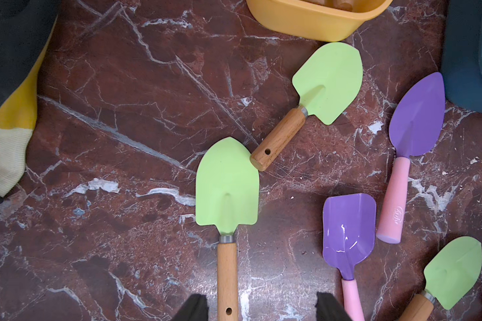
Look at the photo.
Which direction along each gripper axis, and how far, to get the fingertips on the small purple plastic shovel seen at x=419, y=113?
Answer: 0.209 m to the right, 0.029 m up, 0.235 m forward.
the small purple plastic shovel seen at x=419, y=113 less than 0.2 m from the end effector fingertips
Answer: No.
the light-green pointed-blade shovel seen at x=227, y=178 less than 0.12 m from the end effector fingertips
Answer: No.
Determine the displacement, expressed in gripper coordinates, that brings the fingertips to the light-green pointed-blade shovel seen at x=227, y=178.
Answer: 0.038 m to the left, 0.029 m down, 0.172 m forward.
